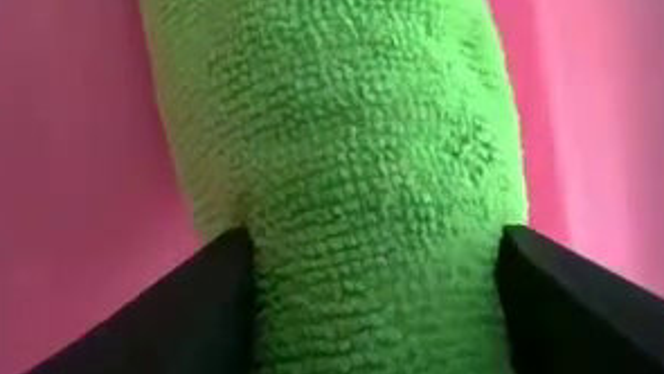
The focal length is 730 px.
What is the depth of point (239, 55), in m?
0.104
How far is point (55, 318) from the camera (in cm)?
14.4
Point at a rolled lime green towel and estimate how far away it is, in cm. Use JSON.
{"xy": [325, 111], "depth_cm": 9.9}
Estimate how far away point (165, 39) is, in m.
0.115
